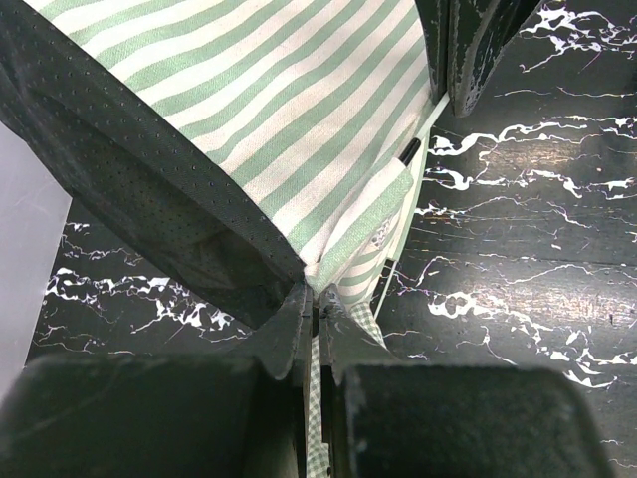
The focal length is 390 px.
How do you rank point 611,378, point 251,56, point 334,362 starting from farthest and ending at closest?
point 611,378 → point 251,56 → point 334,362

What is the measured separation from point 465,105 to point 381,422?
158mm

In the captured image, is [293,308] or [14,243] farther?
[14,243]

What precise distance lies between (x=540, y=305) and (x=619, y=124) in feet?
0.639

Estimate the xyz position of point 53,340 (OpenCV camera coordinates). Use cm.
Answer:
(-34.6, 12.6, 49.9)

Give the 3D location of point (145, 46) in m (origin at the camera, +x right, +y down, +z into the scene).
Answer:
(-0.078, -0.087, 0.171)

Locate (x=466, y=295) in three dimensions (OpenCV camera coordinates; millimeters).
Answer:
(142, 51, 374)

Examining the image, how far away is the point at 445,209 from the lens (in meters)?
0.400

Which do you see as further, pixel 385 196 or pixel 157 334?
pixel 157 334

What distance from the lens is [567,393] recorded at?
0.106 ft

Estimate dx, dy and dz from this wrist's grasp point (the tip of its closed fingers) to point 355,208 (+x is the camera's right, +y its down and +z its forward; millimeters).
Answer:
(15, -31, -12)

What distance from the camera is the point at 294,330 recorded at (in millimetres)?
95

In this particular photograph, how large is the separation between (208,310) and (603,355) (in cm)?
39.2

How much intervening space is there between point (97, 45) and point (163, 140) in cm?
5.3

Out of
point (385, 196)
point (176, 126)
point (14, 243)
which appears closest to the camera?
point (385, 196)

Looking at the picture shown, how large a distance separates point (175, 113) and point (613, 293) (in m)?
0.381

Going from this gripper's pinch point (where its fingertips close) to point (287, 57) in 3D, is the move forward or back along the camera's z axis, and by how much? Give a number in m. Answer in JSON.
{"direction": "forward", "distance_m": 0.045}

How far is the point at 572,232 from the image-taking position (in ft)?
1.187

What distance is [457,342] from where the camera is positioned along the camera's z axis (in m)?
0.366

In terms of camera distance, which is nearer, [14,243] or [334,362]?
[334,362]

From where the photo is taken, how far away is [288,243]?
0.472ft

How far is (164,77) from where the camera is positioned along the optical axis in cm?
16.8

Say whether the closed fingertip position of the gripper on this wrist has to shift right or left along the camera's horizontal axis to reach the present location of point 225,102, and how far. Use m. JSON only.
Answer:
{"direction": "left", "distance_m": 0.041}

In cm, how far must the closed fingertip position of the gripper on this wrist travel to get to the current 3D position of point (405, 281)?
26.1

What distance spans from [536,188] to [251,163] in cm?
33.0

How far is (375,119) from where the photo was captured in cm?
17.6

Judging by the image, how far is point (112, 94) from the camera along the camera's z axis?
15.6 centimetres
